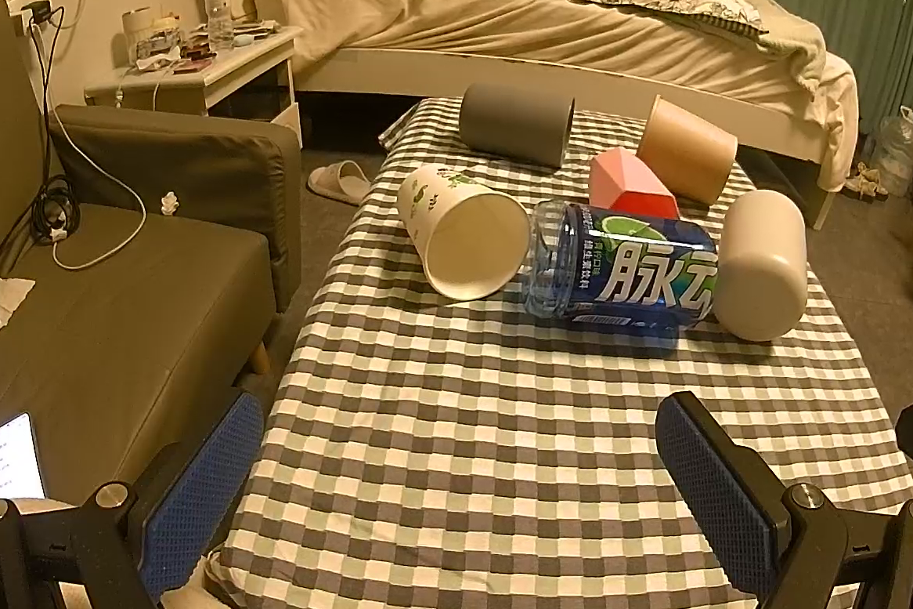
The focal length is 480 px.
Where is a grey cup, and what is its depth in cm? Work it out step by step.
Location: (515, 125)
Edges: (460, 113), (568, 135)
Apparent span = √((568 − 460)² + (135 − 113)²) = 110 px
Real span ≈ 10.2 cm
Depth = focal length × real span ÷ apparent span = 480 × 10.2 ÷ 110 = 44.5 cm
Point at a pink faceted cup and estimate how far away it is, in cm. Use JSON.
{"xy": [633, 183], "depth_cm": 31.3}
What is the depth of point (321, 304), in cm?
29.0
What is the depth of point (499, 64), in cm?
124.1
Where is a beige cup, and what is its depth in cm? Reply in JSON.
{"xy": [762, 266], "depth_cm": 25.2}
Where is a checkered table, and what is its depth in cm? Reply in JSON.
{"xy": [499, 473], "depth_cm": 20.8}
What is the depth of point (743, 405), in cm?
24.0
